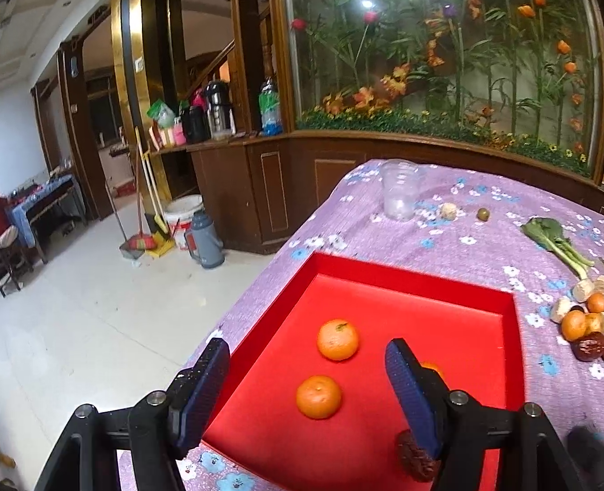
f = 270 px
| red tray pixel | column 420, row 290 |
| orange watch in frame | No |
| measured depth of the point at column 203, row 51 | 111.9 inches |
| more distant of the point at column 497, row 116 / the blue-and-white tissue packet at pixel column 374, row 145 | Not found |
